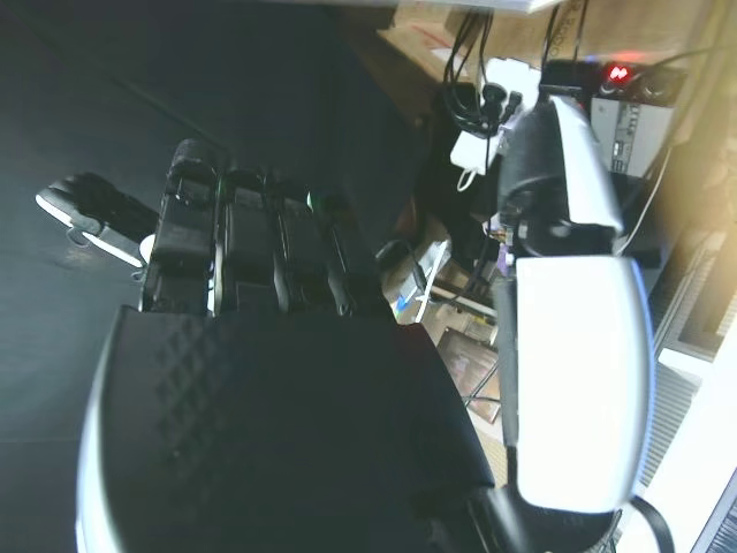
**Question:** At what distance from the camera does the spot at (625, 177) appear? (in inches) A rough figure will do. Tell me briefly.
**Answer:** From where the picture was taken, the spot at (625, 177) is about 26 inches away.

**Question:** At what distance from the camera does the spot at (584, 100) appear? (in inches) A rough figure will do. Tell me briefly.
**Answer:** From where the picture was taken, the spot at (584, 100) is about 21 inches away.

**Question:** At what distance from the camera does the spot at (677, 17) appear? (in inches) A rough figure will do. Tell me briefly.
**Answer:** From where the picture was taken, the spot at (677, 17) is about 17 inches away.

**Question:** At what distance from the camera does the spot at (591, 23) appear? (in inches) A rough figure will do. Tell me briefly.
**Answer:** From where the picture was taken, the spot at (591, 23) is about 20 inches away.

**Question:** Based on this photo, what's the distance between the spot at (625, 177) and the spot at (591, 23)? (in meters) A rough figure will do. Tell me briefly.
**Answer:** The spot at (625, 177) and the spot at (591, 23) sit about 0.26 meters from each other.

